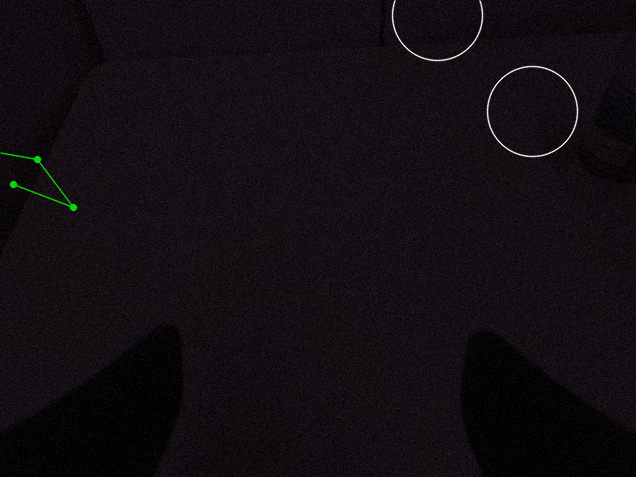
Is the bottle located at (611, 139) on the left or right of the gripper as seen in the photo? right
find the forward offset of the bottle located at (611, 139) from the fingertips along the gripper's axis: 305 mm
